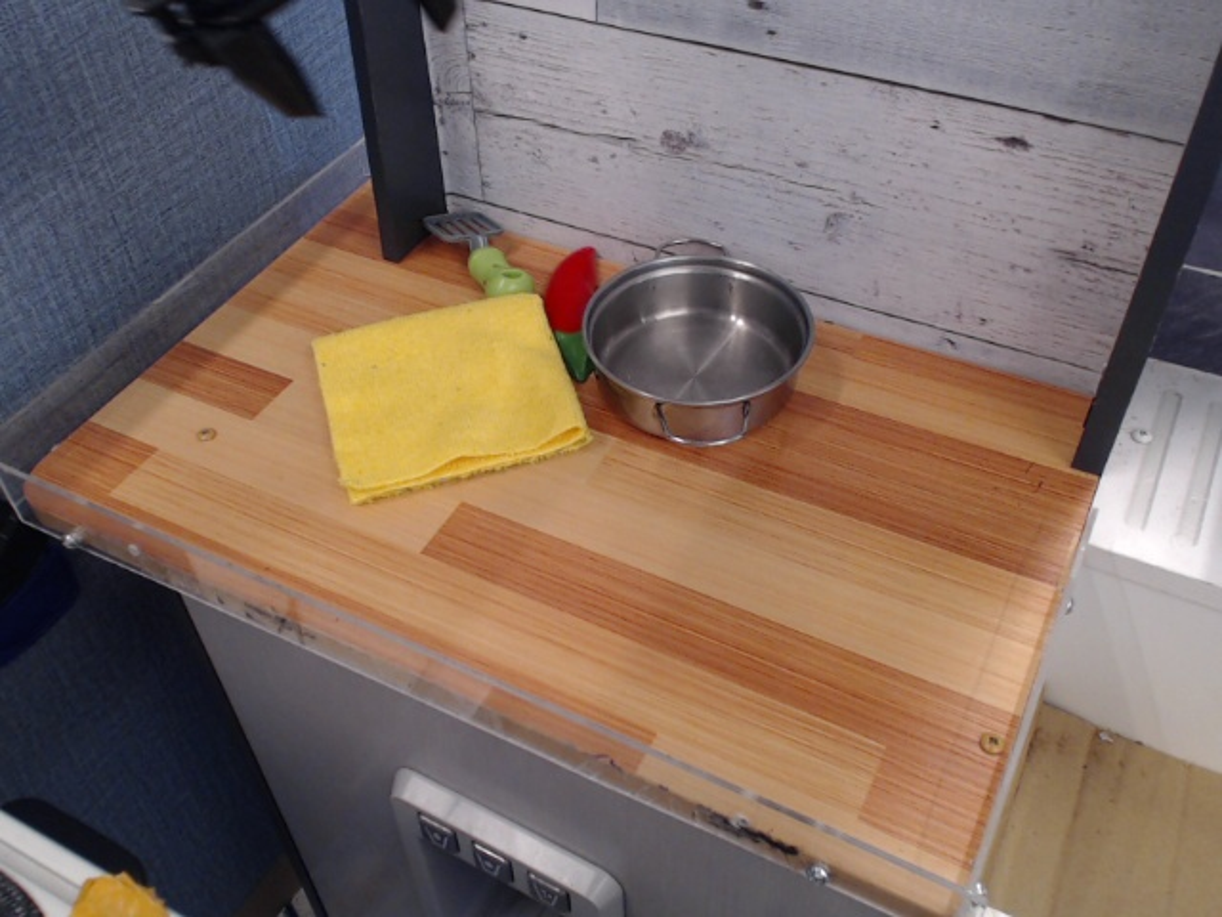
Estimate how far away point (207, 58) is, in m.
0.357
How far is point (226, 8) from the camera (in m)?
0.344
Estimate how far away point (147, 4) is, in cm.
33.2
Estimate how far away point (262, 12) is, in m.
0.353
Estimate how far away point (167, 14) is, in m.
0.338
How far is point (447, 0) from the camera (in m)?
0.378
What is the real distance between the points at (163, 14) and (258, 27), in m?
0.028
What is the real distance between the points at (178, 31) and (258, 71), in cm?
2.5
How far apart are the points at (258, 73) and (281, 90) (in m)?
0.013
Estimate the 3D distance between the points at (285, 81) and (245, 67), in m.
0.016
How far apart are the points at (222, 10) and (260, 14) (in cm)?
1.3
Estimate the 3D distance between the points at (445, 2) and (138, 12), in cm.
9.6
